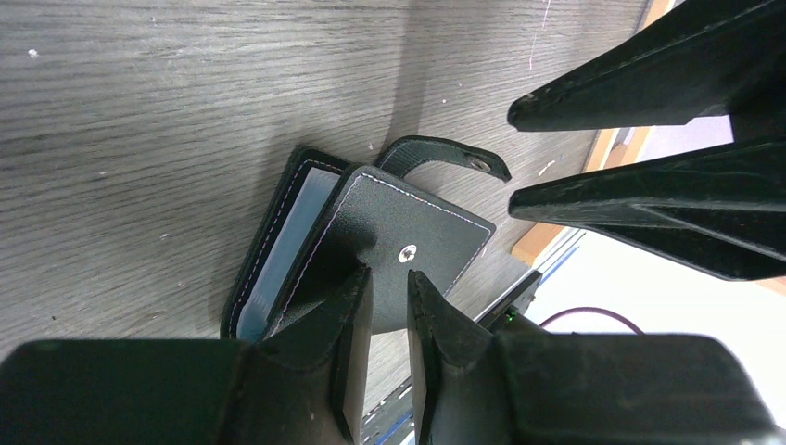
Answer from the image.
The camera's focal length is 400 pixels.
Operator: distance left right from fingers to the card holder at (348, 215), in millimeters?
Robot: 11 left
